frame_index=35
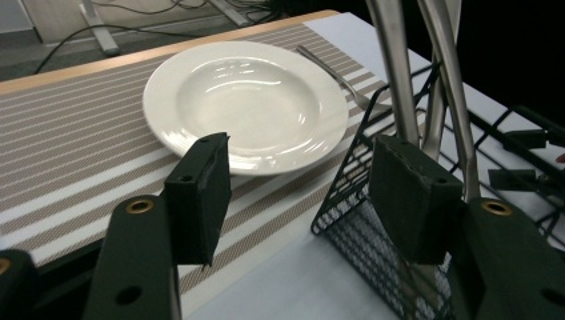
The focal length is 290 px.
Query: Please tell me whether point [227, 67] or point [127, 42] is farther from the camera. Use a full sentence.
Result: Ranking point [227, 67] and point [127, 42] by depth, the farther comes out as point [127, 42].
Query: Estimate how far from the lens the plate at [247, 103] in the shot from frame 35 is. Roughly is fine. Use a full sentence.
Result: The range from the camera to the plate at [247, 103] in the shot from frame 35 is 334mm.
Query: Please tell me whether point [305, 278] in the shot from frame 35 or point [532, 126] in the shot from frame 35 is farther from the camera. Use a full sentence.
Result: From the camera's viewpoint, the farther of point [305, 278] in the shot from frame 35 and point [532, 126] in the shot from frame 35 is point [532, 126] in the shot from frame 35.
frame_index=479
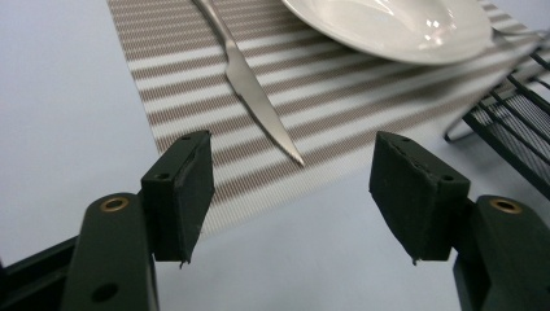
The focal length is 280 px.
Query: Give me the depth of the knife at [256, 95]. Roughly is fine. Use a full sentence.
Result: The knife at [256, 95] appears at a camera distance of 210mm.
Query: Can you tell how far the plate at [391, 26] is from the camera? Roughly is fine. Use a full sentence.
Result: The distance from the camera to the plate at [391, 26] is 282mm.
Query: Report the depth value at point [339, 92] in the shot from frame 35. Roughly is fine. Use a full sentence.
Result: Seen from the camera, point [339, 92] in the shot from frame 35 lies at a depth of 328mm.
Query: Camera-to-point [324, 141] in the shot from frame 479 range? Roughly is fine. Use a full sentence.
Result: Point [324, 141] in the shot from frame 479 appears at a camera distance of 197mm.
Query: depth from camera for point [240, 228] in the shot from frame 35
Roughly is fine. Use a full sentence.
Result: Point [240, 228] in the shot from frame 35 lies at roughly 245mm from the camera.
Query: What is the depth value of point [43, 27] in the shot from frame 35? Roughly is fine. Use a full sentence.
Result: From the lens, point [43, 27] in the shot from frame 35 is about 1429mm away.
